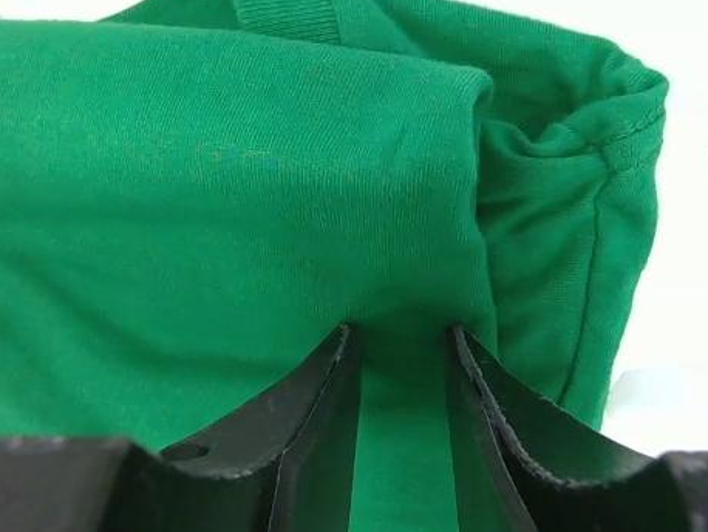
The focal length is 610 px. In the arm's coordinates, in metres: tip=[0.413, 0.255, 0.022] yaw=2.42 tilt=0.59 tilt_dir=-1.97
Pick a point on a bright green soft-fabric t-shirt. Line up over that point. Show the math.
Bright green soft-fabric t-shirt: pixel (158, 194)
Going straight down, the gripper lands at: (400, 339)
Error right in the image ≈ -0.042 m
Error up in the image ≈ 0.040 m
Image right, in the arm's axes = (cos(yaw), sin(yaw)) = (cos(2.42), sin(2.42)) = (-0.751, 0.661)
Image up, in the arm's axes = (-sin(yaw), cos(yaw)) = (-0.661, -0.751)
Move = error right * image right + error up * image up = -0.042 * (-0.751, 0.661) + 0.040 * (-0.661, -0.751) = (0.005, -0.058) m
Goal = tip + move = (0.413, 0.255) + (0.005, -0.058) = (0.418, 0.197) m
Length of the move = sqrt(0.005^2 + (-0.058)^2) = 0.058 m
Lined up to begin with (within 0.02 m)? 0.058 >= 0.02, so no
